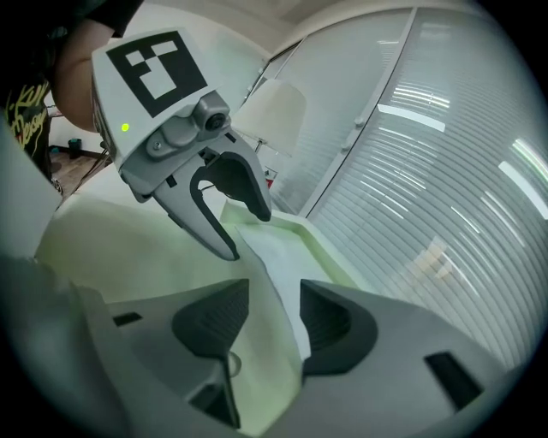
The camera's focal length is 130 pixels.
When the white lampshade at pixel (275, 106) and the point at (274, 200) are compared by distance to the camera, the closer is the white lampshade at pixel (275, 106).
